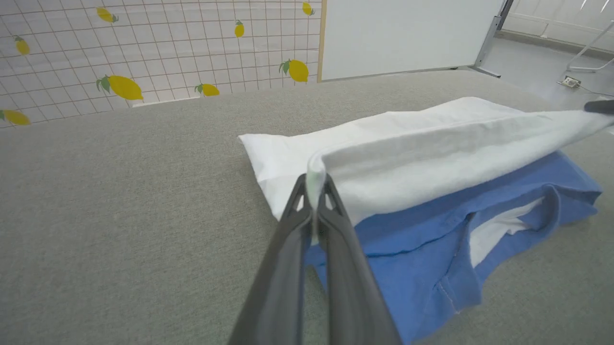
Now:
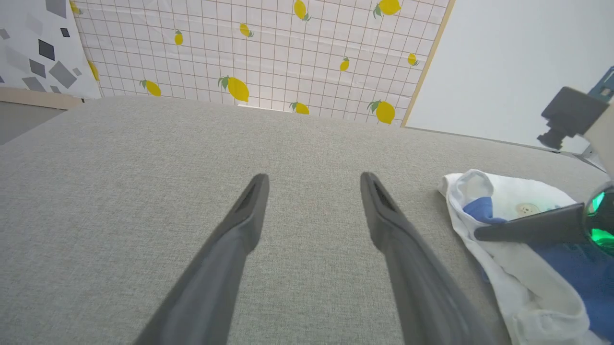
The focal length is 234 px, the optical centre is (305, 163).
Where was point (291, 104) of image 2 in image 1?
[196, 88]
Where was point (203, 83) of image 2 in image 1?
[79, 93]
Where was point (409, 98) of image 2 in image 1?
[317, 50]
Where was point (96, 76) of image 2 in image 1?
out of view
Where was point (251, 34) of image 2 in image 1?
[116, 18]
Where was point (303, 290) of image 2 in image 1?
[241, 296]
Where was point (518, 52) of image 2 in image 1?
out of view
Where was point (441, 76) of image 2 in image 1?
[340, 21]
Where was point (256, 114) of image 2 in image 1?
[143, 113]
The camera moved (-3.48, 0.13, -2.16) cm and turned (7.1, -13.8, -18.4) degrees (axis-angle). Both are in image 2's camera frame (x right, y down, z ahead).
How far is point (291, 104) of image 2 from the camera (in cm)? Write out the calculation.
Match in image 1: (196, 88)
Lens distortion: small
With the camera's turn undone = (196, 88) rotated by (-7.1, 13.8, 18.4) degrees = (282, 104)
Shift in x = 282 - 291 = -9 px, too small to triangulate
Estimated depth ~ 93.5 cm
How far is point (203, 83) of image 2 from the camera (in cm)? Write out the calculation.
Match in image 1: (79, 93)
Lens distortion: too large to triangulate
Estimated depth ~ 89.7 cm
